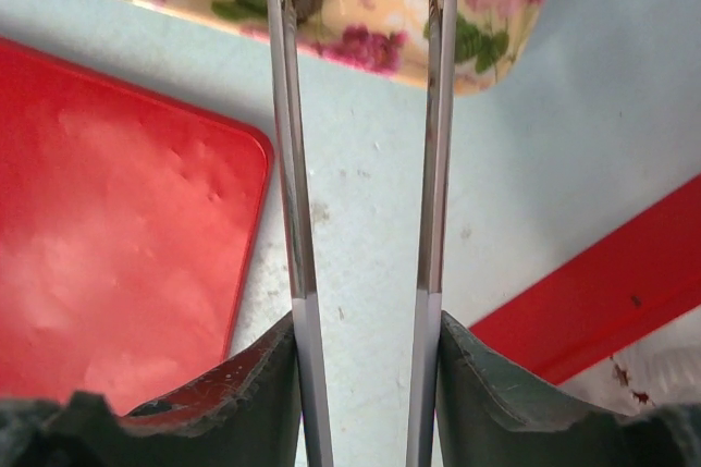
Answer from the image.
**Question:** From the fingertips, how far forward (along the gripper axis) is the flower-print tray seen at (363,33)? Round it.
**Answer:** about 0.11 m

